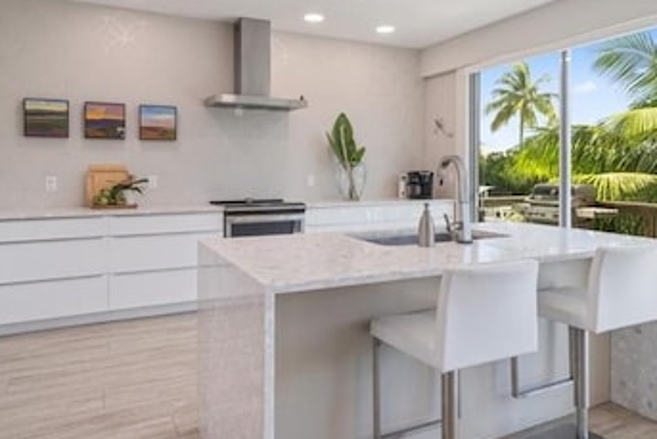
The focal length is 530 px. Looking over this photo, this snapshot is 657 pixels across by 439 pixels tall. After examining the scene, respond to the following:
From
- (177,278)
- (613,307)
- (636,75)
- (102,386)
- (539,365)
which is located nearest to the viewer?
(613,307)

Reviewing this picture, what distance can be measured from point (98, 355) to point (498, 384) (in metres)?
2.50

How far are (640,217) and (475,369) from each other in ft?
7.47

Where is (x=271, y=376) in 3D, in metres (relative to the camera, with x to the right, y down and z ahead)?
(-0.15, 0.43, 1.52)

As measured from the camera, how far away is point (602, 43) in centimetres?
390

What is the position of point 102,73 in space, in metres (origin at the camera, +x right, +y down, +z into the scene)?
(-1.88, -1.23, 4.54)

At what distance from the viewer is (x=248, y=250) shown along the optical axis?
2110mm

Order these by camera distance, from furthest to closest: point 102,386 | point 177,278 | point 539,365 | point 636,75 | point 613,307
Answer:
point 177,278 → point 636,75 → point 102,386 → point 539,365 → point 613,307

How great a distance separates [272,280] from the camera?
1.54 metres

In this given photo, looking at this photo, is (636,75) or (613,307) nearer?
(613,307)

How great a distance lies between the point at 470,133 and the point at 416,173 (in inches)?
29.3

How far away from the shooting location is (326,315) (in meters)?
1.99

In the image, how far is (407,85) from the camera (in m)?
5.90

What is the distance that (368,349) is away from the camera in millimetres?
2077

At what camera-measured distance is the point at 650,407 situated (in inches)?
98.4

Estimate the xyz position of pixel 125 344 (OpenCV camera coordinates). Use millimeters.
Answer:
(-1348, 822, 3772)

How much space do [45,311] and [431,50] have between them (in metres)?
4.39

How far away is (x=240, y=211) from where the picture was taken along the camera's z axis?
451cm

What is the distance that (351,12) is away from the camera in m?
4.54

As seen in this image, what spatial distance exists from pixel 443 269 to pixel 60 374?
8.44 ft

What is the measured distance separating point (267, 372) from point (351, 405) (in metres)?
0.66

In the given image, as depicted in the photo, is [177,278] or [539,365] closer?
[539,365]

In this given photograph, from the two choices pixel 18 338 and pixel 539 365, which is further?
pixel 18 338
